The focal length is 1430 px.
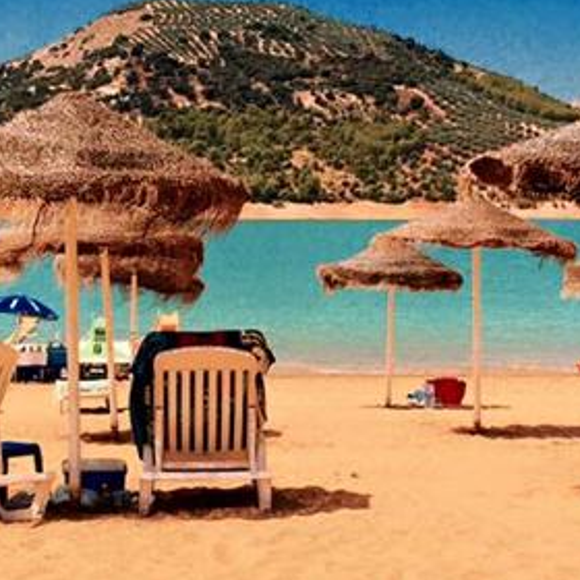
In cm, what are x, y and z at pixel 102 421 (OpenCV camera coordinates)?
(-184, 129, 1403)

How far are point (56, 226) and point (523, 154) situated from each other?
16.3 feet

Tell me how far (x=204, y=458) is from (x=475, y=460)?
2.93 metres

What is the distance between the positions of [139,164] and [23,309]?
6022 millimetres

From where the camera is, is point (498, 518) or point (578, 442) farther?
point (578, 442)

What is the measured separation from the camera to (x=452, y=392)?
15.4 m

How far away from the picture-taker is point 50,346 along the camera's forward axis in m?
18.7

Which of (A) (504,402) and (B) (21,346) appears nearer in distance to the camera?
(A) (504,402)

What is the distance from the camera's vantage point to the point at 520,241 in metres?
12.0

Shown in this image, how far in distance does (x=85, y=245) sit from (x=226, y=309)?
72.9 feet

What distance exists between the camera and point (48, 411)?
1478 cm

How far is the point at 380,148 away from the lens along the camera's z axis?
75.2 metres

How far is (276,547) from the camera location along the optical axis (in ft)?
21.5

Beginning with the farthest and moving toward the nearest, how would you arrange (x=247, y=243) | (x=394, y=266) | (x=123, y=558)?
(x=247, y=243), (x=394, y=266), (x=123, y=558)

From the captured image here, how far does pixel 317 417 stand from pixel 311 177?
58.4 m

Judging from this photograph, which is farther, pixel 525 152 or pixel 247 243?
pixel 247 243

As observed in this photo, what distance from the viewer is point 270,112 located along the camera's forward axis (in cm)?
7985

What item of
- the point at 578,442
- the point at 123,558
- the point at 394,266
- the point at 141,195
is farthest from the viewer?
the point at 394,266

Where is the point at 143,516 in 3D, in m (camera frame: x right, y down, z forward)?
(-0.75, 1.17, 7.39)

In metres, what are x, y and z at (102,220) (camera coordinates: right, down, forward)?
(-1.60, -0.59, 12.17)

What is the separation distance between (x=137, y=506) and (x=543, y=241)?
5.60m

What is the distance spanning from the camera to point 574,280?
15135 mm

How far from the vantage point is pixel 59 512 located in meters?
7.54
